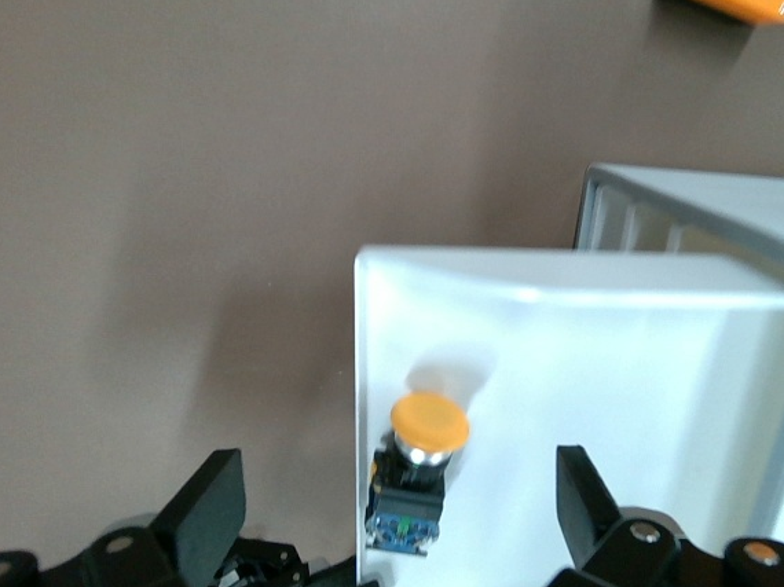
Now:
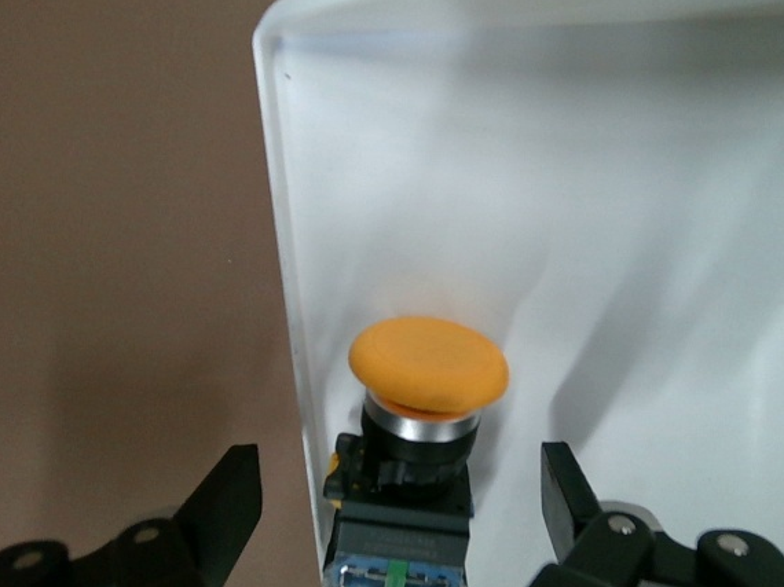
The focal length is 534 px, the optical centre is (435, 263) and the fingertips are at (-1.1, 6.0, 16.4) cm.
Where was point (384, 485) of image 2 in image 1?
[404, 482]
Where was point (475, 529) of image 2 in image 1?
[445, 502]
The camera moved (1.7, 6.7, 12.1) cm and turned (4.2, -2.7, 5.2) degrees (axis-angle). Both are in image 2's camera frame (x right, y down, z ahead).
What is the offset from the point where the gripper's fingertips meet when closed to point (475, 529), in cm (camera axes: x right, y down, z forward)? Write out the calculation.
Match in image 1: (445, 502)
Lens distortion: small, but the shift is too small to rely on once the turn is undone
Depth by eye ≈ 15.9 cm
Right of the camera = (x - centre x) · depth / focal length = (475 - 435) · 15.9 / 534 = 1.2 cm
Down from the camera = (y - centre y) · depth / focal length = (529 - 263) · 15.9 / 534 = 7.9 cm
Offset = (right, down, depth) - fingertips = (1.2, 7.9, 15.9) - (-1.1, 6.0, 16.4) = (2.3, 1.9, -0.5) cm
Between the fingers? no
